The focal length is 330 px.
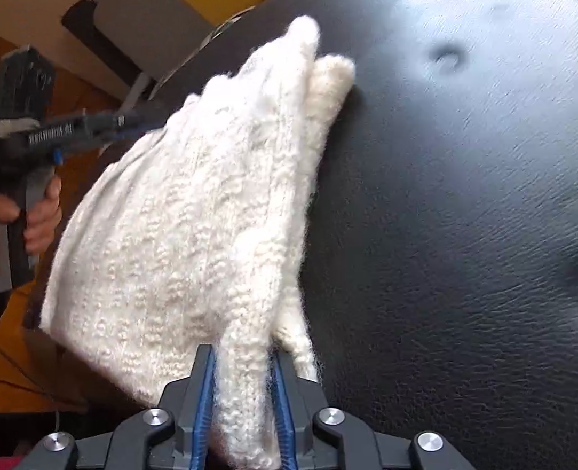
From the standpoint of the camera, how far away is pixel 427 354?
10.7 centimetres

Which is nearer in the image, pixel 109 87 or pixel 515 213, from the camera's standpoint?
pixel 515 213

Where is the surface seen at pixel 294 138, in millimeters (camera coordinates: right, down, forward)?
(3, -47, 156)

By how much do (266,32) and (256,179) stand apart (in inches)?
12.79

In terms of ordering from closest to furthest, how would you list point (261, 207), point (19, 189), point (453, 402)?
1. point (453, 402)
2. point (261, 207)
3. point (19, 189)

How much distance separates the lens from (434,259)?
122 mm

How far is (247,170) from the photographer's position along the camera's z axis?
156 mm

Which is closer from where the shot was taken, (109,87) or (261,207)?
(261,207)

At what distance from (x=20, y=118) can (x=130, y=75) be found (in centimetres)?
126.1

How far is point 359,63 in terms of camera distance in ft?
0.690

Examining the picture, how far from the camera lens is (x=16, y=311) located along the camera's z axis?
0.920 metres

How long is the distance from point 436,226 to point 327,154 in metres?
0.086

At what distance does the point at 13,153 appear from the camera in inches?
7.47

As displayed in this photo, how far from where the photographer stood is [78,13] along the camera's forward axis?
95.6 cm

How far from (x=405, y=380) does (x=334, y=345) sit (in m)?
0.036

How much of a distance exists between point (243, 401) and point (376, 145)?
0.458ft

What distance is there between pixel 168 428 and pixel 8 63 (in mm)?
300

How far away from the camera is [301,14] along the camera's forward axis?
1.066 ft

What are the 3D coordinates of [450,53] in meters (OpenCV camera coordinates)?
(0.100, -0.109, 0.158)

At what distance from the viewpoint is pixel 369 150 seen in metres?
0.171

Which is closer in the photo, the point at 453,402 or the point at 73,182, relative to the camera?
the point at 453,402

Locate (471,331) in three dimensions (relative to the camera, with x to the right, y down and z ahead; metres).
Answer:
(0.066, 0.032, 0.100)

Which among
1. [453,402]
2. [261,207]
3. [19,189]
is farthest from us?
[19,189]
